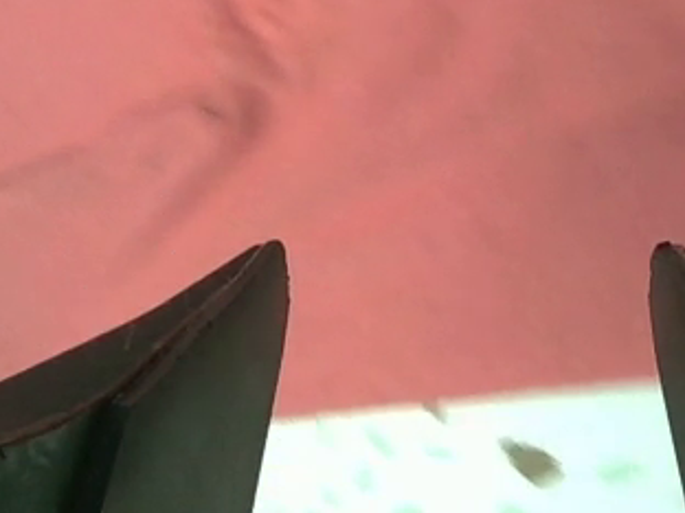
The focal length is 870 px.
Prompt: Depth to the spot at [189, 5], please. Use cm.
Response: approximately 29.5 cm

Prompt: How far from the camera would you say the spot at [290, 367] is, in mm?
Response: approximately 332 mm

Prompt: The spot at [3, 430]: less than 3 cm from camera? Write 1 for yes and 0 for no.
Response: 0

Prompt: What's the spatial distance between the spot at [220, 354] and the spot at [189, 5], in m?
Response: approximately 0.207 m

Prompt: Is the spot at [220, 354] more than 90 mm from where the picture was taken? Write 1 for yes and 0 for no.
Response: 1

